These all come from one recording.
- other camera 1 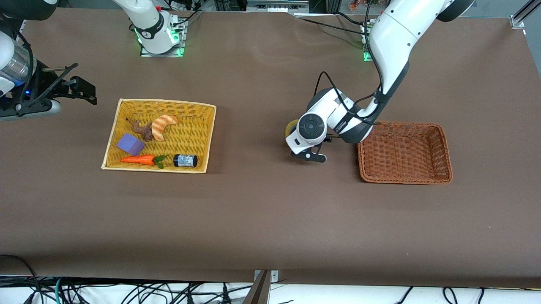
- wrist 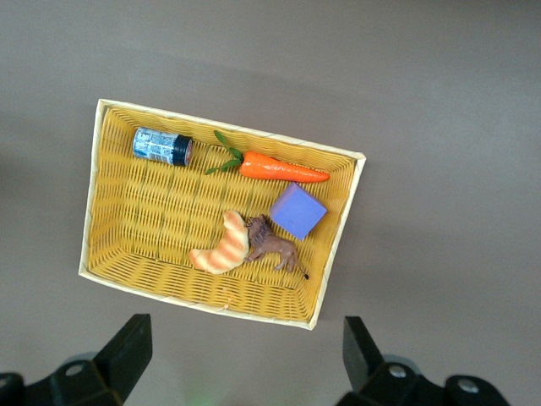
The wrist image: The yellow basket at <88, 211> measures 386 mm across.
